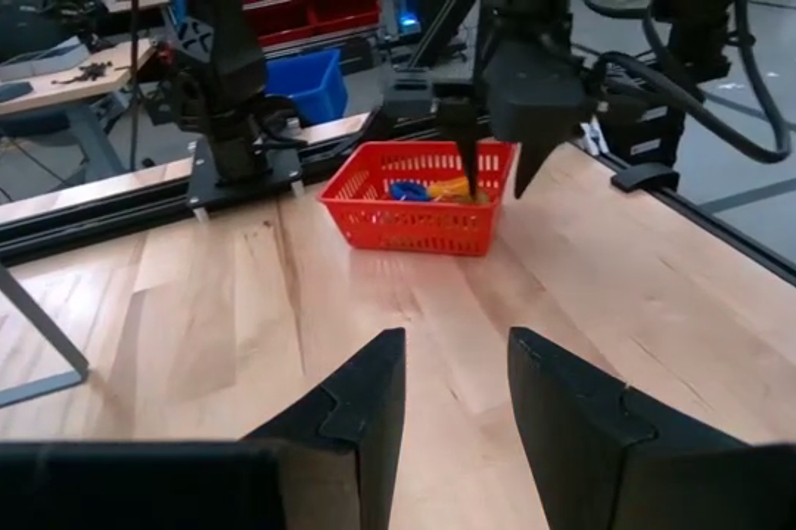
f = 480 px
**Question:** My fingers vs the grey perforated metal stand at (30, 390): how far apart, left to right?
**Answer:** To line the gripper up with the grey perforated metal stand, it needs to move 0.296 m to the left.

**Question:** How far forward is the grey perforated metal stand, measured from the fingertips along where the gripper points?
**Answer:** Along the tool axis, the grey perforated metal stand sits beyond the tool tip by 0.200 m.

